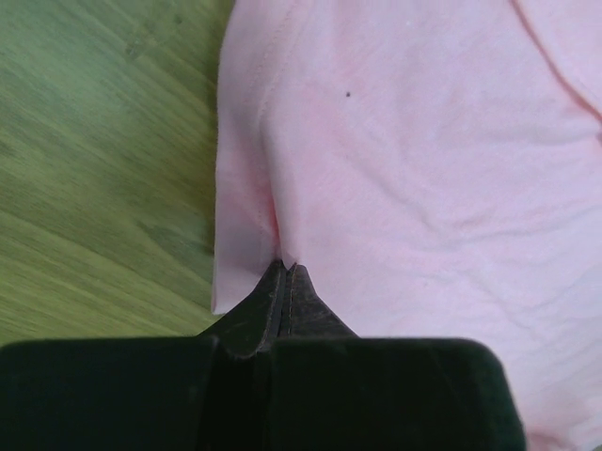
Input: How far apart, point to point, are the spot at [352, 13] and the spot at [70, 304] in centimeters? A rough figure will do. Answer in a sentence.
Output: From the spot at [352, 13] to the spot at [70, 304] it is 17 centimeters.
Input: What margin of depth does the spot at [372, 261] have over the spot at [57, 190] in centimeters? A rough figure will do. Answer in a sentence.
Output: From the viewpoint, the spot at [372, 261] is farther than the spot at [57, 190] by approximately 6 centimeters.
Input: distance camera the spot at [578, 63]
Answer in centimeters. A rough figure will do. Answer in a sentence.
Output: From the viewpoint of this photo, the spot at [578, 63] is 16 centimeters away.
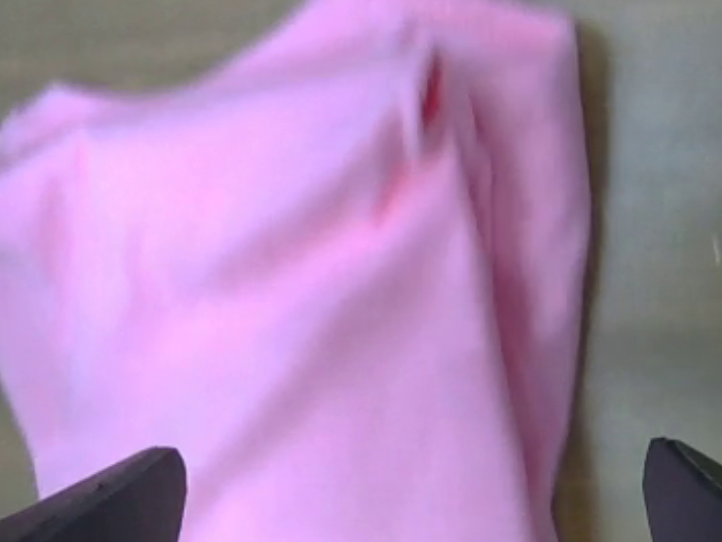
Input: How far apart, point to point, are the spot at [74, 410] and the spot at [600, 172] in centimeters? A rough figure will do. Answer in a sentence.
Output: From the spot at [74, 410] to the spot at [600, 172] it is 22 centimeters.
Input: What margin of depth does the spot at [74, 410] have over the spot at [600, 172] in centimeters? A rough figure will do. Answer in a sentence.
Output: From the viewpoint, the spot at [74, 410] is farther than the spot at [600, 172] by approximately 11 centimeters.
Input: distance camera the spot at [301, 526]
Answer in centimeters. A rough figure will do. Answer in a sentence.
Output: From the viewpoint of this photo, the spot at [301, 526] is 27 centimeters away.
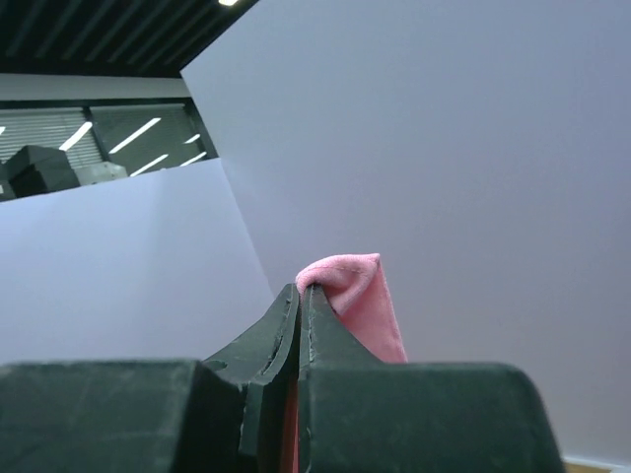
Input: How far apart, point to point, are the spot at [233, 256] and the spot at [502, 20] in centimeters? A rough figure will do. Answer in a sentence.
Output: From the spot at [233, 256] to the spot at [502, 20] it is 85 centimeters.
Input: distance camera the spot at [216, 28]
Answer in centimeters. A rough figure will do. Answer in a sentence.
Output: From the viewpoint of this photo, the spot at [216, 28] is 366 centimeters away.
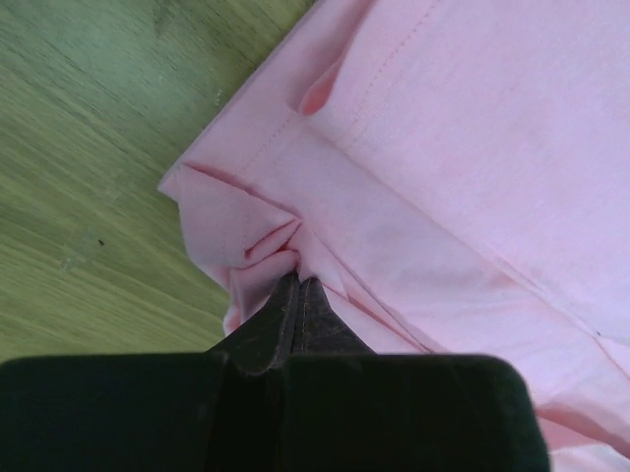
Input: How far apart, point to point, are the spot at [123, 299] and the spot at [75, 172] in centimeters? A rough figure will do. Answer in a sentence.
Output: From the spot at [123, 299] to the spot at [75, 172] it is 6 centimeters.
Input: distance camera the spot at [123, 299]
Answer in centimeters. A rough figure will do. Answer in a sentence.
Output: From the viewpoint of this photo, the spot at [123, 299] is 16 centimeters away.
